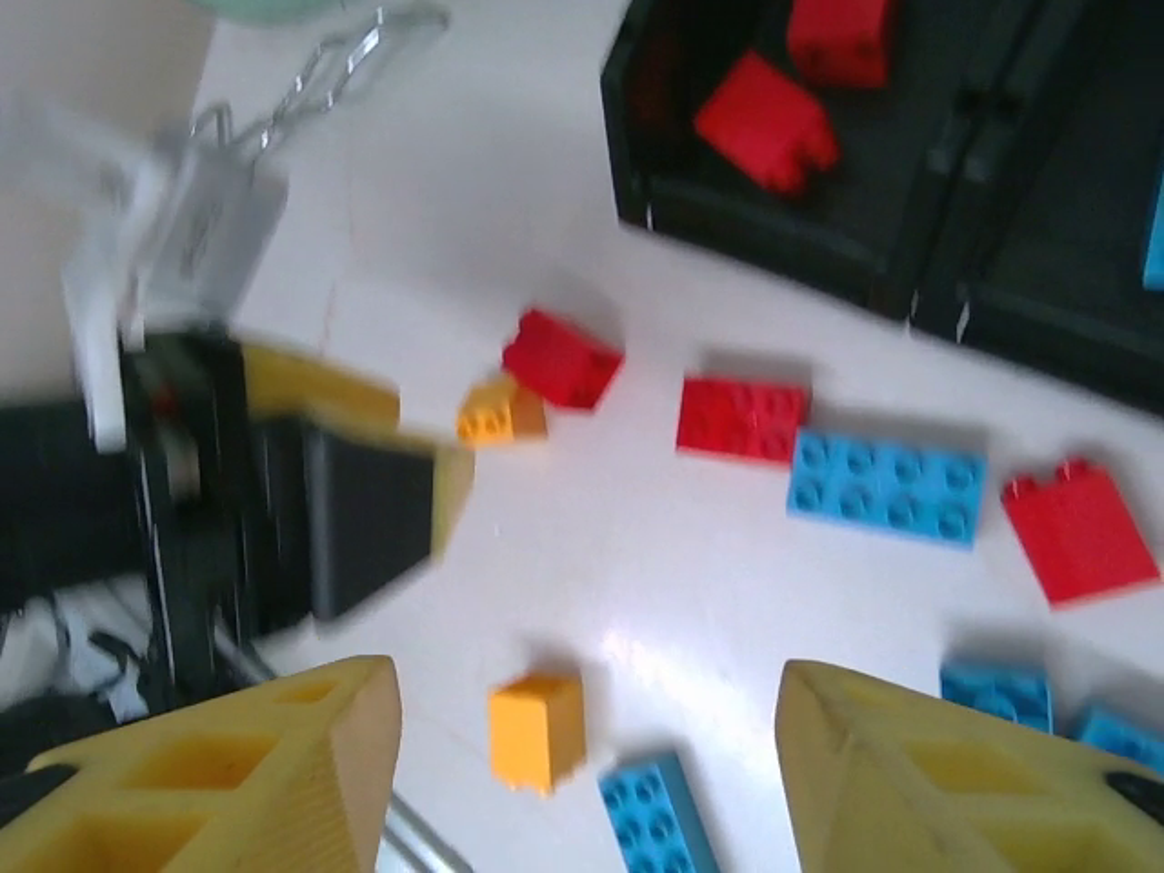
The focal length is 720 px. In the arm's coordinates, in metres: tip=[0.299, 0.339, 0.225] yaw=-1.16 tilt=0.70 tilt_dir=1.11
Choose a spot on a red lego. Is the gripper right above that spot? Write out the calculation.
Red lego: pixel (1073, 522)
Spot straight below the gripper: (845, 547)
Gap right in the image: about 0.073 m
Gap up in the image: about 0.013 m
Image right, in the arm's axes = (cos(yaw), sin(yaw)) = (cos(-1.16), sin(-1.16)) = (0.399, -0.917)
Image up, in the arm's axes = (-sin(yaw), cos(yaw)) = (0.917, 0.399)
Move = gap right * image right + gap up * image up = 0.073 * (0.399, -0.917) + 0.013 * (0.917, 0.399) = (0.041, -0.062) m
New position = tip + move = (0.299, 0.339) + (0.041, -0.062) = (0.340, 0.277) m
Distance to move = sqrt(0.041^2 + (-0.062)^2) = 0.074 m
Lined up (within 0.02 m)? 0.074 >= 0.02, so no
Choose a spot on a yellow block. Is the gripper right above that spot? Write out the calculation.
Yellow block: pixel (535, 713)
Spot straight below the gripper: (845, 547)
Gap right in the image: about -0.123 m
Gap up in the image: about -0.075 m
Image right, in the arm's axes = (cos(yaw), sin(yaw)) = (cos(-1.16), sin(-1.16)) = (0.399, -0.917)
Image up, in the arm's axes = (-sin(yaw), cos(yaw)) = (0.917, 0.399)
Move = gap right * image right + gap up * image up = -0.123 * (0.399, -0.917) + (-0.075) * (0.917, 0.399) = (-0.118, 0.083) m
New position = tip + move = (0.299, 0.339) + (-0.118, 0.083) = (0.181, 0.422) m
Distance to move = sqrt((-0.118)^2 + 0.083^2) = 0.144 m
Lined up (within 0.02 m)? 0.144 >= 0.02, so no
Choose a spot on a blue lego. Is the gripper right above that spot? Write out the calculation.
Blue lego: pixel (648, 801)
Spot straight below the gripper: (845, 547)
Gap right in the image: about -0.075 m
Gap up in the image: about -0.106 m
Image right, in the arm's axes = (cos(yaw), sin(yaw)) = (cos(-1.16), sin(-1.16)) = (0.399, -0.917)
Image up, in the arm's axes = (-sin(yaw), cos(yaw)) = (0.917, 0.399)
Move = gap right * image right + gap up * image up = -0.075 * (0.399, -0.917) + (-0.106) * (0.917, 0.399) = (-0.127, 0.026) m
New position = tip + move = (0.299, 0.339) + (-0.127, 0.026) = (0.172, 0.365) m
Distance to move = sqrt((-0.127)^2 + 0.026^2) = 0.130 m
Lined up (within 0.02 m)? 0.130 >= 0.02, so no
